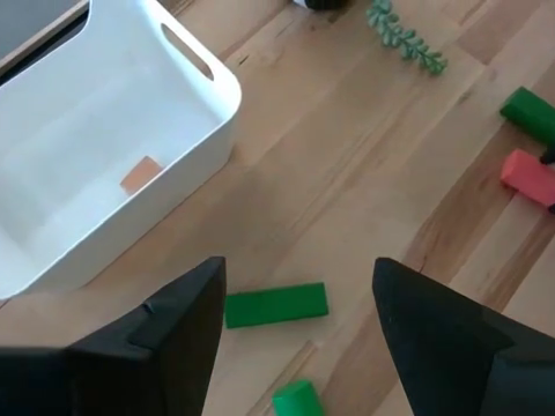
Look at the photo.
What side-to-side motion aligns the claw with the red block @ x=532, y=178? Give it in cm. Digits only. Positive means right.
20.2

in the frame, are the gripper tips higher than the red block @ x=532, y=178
no

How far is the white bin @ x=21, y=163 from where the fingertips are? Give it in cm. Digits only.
28.8

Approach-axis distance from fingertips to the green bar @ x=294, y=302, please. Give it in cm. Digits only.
13.5

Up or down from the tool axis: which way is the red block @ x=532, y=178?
down

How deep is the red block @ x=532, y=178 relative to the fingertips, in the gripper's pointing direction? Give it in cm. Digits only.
19.8

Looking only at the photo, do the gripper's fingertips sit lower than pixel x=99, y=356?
no

